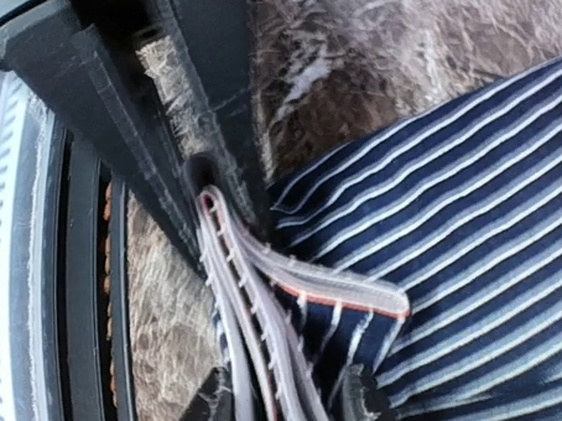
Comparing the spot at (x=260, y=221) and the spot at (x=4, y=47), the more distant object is the spot at (x=260, y=221).
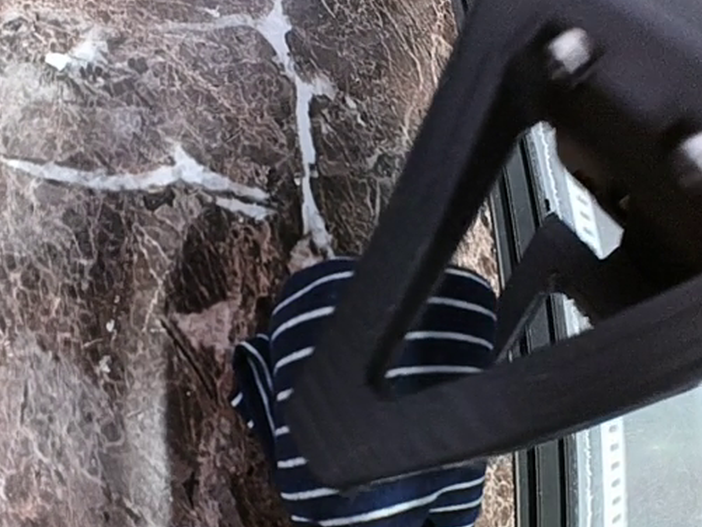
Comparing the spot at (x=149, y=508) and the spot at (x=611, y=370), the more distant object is the spot at (x=149, y=508).
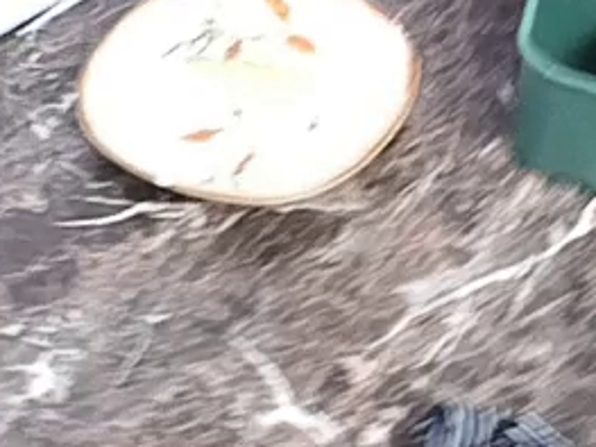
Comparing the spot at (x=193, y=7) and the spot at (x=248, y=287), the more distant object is the spot at (x=193, y=7).
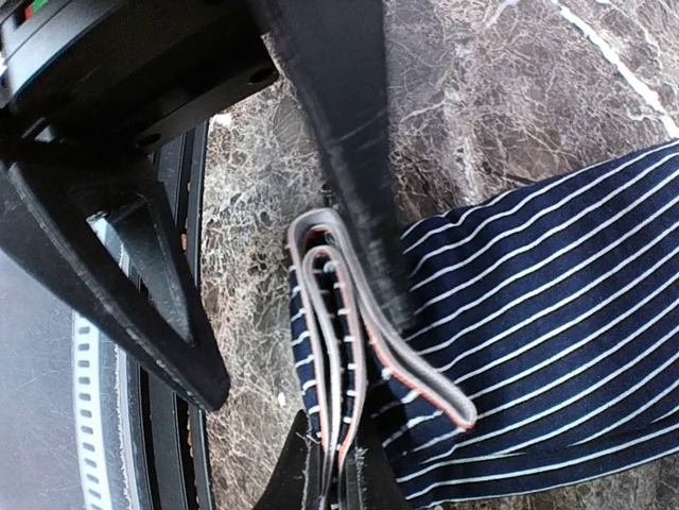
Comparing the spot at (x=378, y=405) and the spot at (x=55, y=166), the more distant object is the spot at (x=378, y=405).
